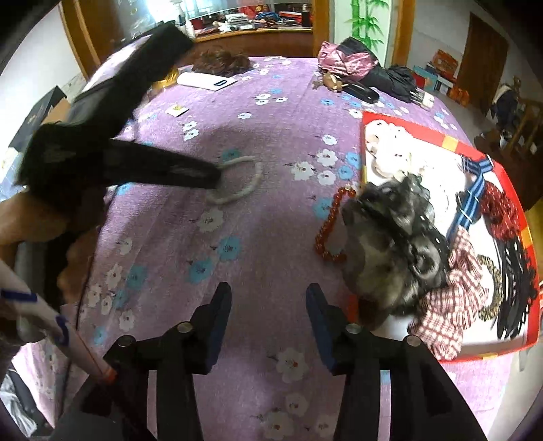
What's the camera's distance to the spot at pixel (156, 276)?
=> 6.4 inches or so.
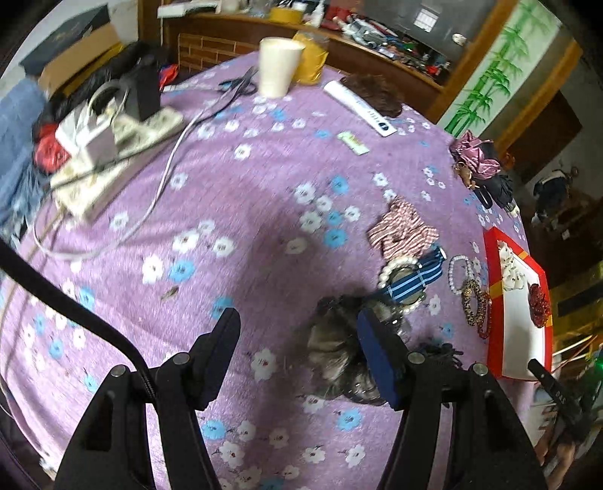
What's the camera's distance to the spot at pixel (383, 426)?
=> 6.7 inches or so.
